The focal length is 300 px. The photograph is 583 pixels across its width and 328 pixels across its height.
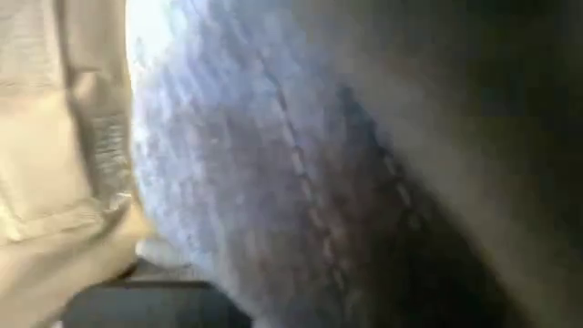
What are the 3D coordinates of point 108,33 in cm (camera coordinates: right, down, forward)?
(-7.3, -5.2, 11.4)

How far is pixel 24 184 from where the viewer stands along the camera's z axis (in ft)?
0.348

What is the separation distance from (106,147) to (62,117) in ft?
0.057

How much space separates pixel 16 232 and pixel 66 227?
14mm

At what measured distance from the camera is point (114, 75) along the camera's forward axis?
0.385 ft

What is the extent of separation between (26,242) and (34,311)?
0.097ft

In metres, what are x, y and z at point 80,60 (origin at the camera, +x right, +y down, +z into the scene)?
(-0.081, -0.040, 0.110)

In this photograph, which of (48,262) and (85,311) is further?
(48,262)

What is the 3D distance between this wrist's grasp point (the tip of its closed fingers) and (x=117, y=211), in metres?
0.085

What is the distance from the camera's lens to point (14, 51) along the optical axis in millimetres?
100

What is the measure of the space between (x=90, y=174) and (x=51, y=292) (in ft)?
0.170

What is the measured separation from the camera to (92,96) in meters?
0.113

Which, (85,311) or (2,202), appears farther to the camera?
(2,202)

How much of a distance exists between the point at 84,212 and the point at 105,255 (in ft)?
0.070

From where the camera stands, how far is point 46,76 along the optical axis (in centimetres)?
10.5

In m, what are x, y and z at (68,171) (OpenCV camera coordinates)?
(-0.086, 0.002, 0.112)

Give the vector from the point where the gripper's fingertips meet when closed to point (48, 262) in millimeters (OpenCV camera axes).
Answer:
(-107, 19, 5)

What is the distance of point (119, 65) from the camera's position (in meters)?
0.118

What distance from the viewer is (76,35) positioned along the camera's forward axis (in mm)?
108

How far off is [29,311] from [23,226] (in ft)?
0.117

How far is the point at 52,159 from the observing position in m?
0.109

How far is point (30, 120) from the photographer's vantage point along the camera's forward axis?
0.343 feet
